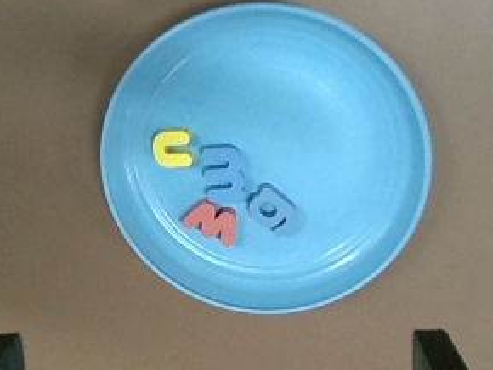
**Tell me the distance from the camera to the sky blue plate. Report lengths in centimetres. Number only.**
39.8

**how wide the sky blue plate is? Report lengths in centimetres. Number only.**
19.8

